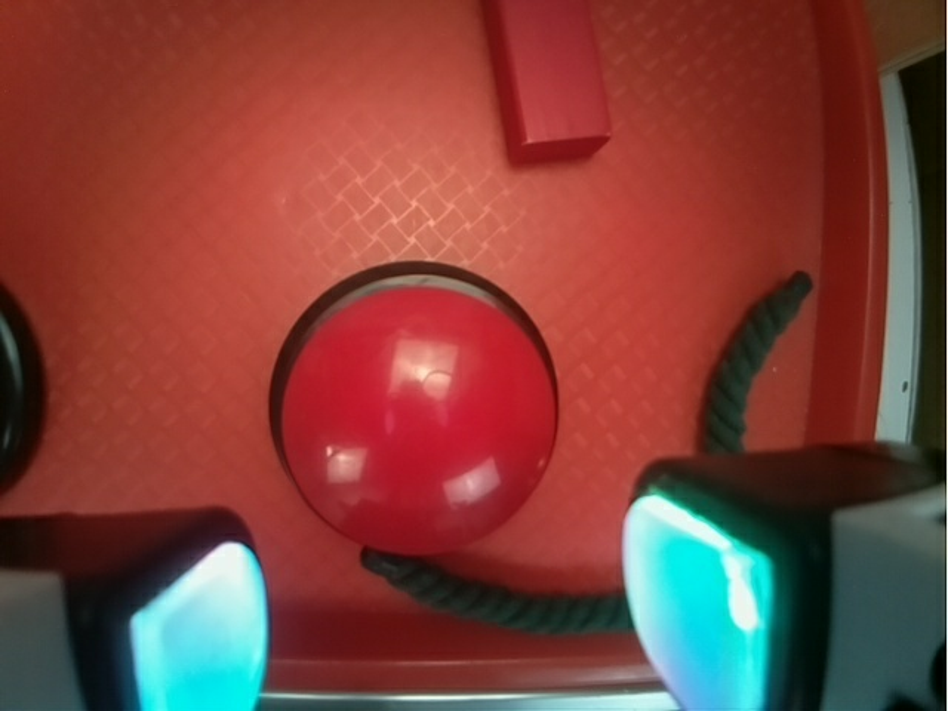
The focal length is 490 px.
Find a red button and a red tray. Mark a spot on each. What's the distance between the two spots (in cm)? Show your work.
Red button: pixel (416, 430), depth ≈ 11.5 cm
Red tray: pixel (212, 159), depth ≈ 14.1 cm
Difference across the image ≈ 9.9 cm
Depth difference = 14.1 - 11.5 = 2.6 cm
Total distance = √(difference across the image² + depth difference²) = √(9.9² + 2.6²) = 10.2 cm
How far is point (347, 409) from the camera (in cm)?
11.4
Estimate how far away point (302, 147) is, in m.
0.143
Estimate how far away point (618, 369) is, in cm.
15.6
